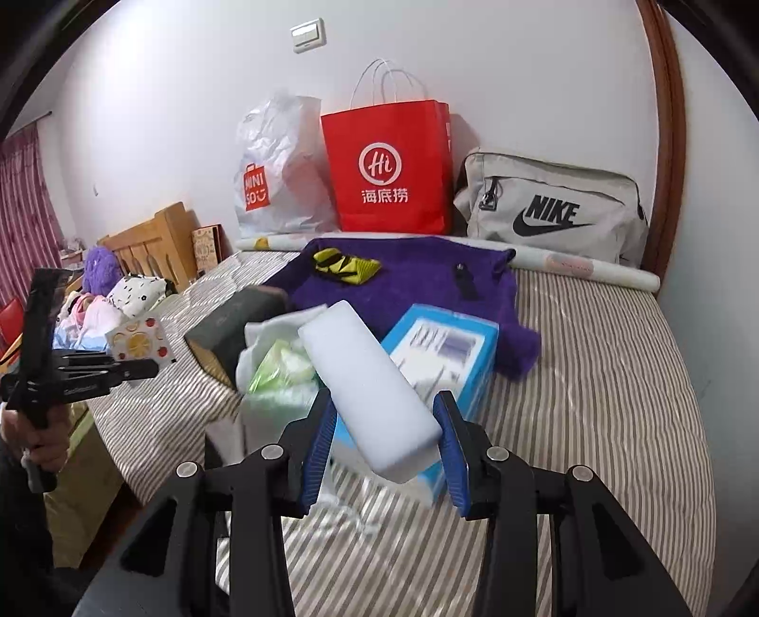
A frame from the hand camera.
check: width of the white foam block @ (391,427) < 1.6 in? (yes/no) yes
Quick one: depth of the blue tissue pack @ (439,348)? 23 cm
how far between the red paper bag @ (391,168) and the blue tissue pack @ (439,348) 40 cm
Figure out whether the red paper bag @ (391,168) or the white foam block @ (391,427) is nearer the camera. the white foam block
